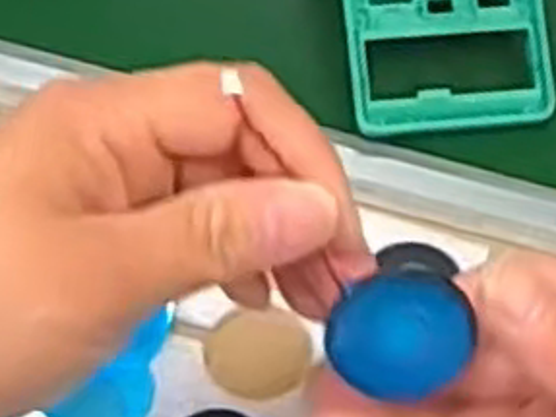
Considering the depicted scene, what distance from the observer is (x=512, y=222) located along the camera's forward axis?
1.645 ft

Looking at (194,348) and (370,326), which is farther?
(194,348)

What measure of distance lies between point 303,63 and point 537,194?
125 mm

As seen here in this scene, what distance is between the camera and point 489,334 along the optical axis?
29.8cm

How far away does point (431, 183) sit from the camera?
510 mm

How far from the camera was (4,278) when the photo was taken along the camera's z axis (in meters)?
0.266

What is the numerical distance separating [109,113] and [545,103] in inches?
11.24

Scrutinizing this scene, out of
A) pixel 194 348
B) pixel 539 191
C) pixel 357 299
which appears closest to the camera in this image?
pixel 357 299

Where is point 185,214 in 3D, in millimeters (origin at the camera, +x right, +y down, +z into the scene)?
(-20, 1, 282)

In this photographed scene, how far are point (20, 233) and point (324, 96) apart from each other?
1.033 feet

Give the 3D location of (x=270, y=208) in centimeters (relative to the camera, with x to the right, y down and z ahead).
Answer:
(-0.2, 0.0, 28.8)

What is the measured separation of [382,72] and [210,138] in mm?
254

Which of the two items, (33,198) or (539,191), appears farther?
(539,191)

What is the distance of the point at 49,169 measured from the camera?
10.77 inches

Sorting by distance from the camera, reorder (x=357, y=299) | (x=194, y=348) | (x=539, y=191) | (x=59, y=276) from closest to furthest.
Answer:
(x=59, y=276), (x=357, y=299), (x=194, y=348), (x=539, y=191)

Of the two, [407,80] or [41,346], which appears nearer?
[41,346]

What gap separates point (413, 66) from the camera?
1.757ft

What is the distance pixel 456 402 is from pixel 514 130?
214mm

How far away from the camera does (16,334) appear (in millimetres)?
268

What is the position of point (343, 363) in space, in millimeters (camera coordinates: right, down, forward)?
(15, 36, 298)

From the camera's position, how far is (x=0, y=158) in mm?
277

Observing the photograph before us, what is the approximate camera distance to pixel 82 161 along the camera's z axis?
0.907 feet

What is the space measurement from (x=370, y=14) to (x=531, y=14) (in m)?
0.065
